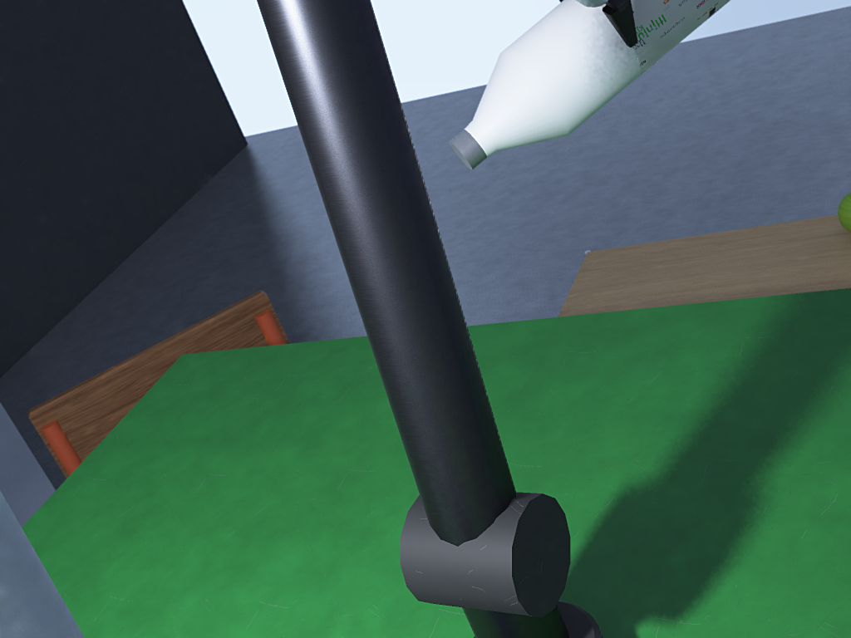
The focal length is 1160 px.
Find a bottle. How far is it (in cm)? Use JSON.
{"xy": [571, 71], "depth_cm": 91.2}
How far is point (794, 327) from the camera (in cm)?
110.7
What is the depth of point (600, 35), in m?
0.912
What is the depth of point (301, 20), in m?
0.623
